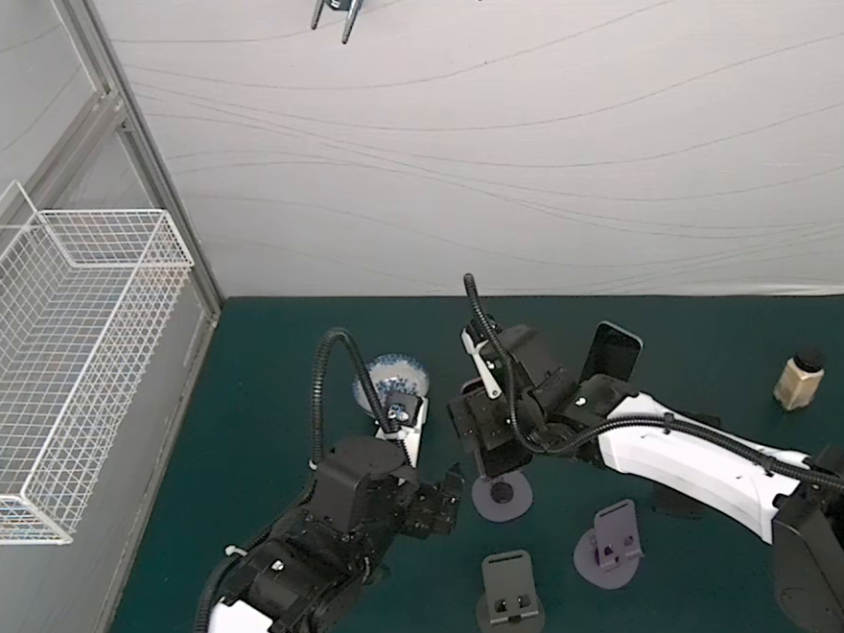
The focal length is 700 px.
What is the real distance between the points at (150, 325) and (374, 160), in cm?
45.0
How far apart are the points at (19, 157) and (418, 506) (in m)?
0.601
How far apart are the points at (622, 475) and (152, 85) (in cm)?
83.2
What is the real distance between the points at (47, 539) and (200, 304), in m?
0.710
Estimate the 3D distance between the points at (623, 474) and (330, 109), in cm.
68.0
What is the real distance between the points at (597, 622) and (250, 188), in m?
0.825
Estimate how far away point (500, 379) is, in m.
0.697
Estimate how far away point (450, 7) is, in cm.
88.1
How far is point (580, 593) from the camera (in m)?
0.912
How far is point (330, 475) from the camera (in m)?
0.558
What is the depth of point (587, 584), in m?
0.916
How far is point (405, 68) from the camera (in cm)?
94.0
